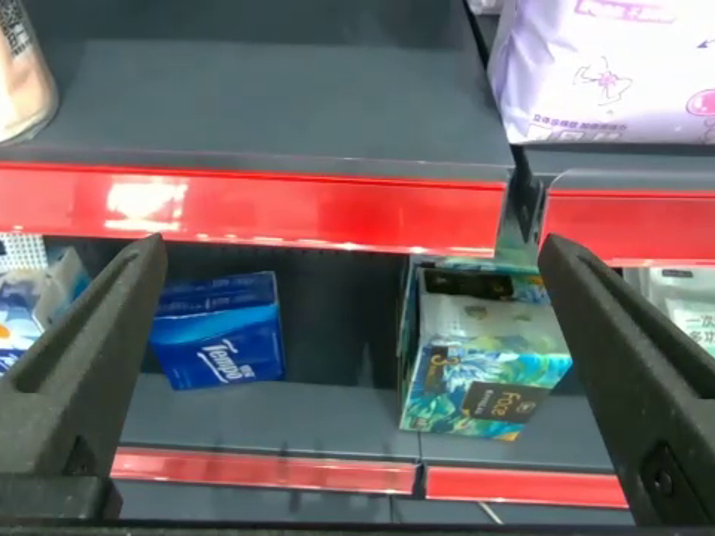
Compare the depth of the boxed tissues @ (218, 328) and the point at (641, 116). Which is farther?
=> The boxed tissues @ (218, 328)
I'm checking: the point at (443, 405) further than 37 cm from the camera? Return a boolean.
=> True
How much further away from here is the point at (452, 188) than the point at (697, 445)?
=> 18.5 cm
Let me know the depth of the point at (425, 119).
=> 28.9 cm
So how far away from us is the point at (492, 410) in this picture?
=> 53.9 cm
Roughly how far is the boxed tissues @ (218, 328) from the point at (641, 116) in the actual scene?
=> 43.5 cm
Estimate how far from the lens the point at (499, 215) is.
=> 26.4 cm
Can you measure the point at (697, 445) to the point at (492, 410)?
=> 49.1 cm
